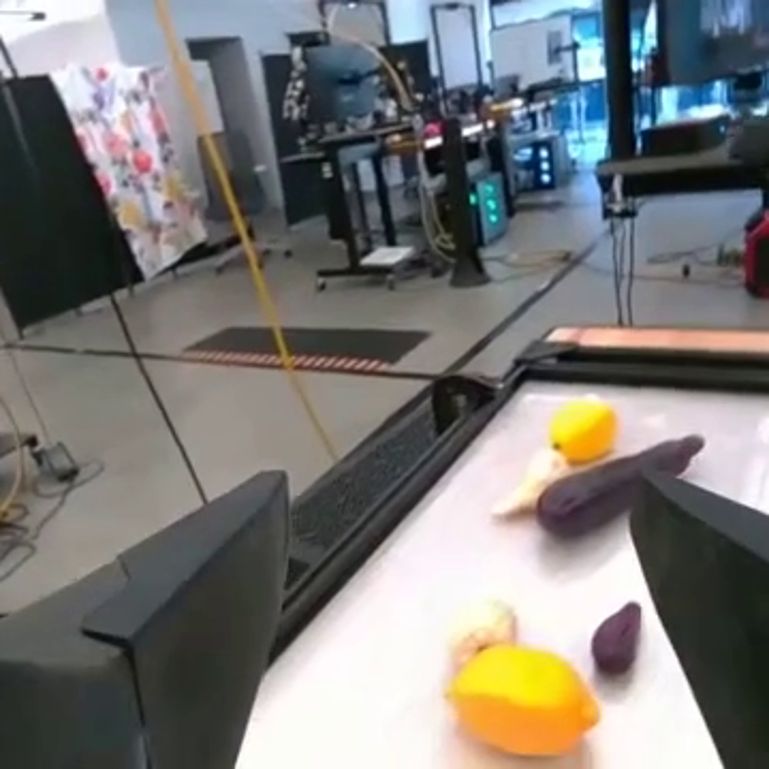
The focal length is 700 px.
The three-part move needed to put the fingertips on the yellow fruit at (522, 697) is 0.05m to the right, 0.21m down and 0.18m forward.
In camera coordinates, the small purple eggplant at (618, 631) has a depth of 0.41m.
To line the gripper up with the small purple eggplant at (618, 631), it needs to move 0.11m to the right.
